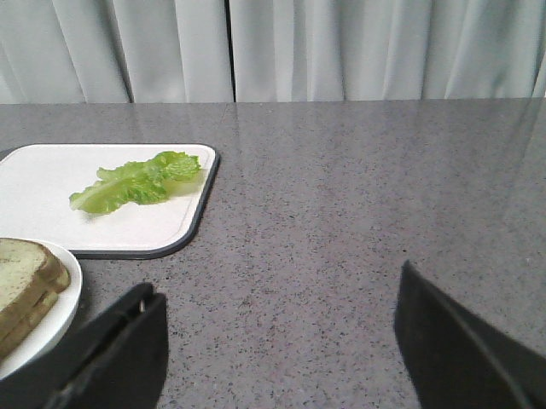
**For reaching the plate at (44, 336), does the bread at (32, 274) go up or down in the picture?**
down

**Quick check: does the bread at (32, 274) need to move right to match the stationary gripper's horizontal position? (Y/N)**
Y

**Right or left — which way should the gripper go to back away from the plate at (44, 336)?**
right

